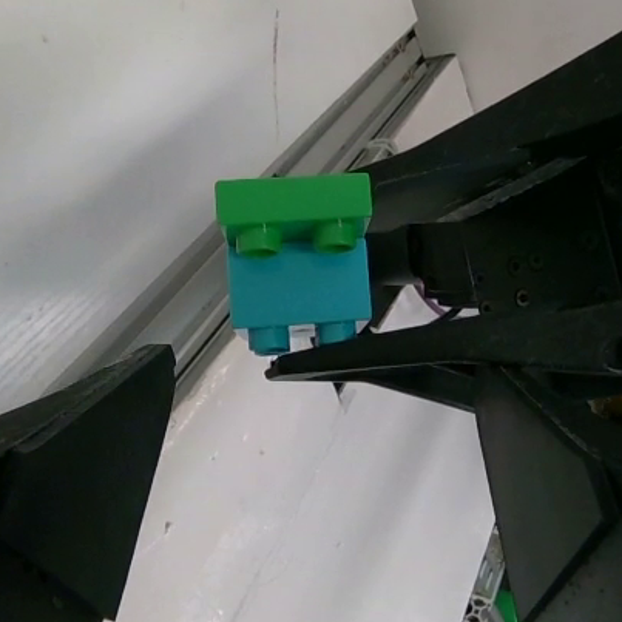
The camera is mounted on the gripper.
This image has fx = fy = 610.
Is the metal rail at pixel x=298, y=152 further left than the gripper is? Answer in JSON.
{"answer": true}
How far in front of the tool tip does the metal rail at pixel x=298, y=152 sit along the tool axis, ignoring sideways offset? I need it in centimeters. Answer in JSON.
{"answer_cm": 31}
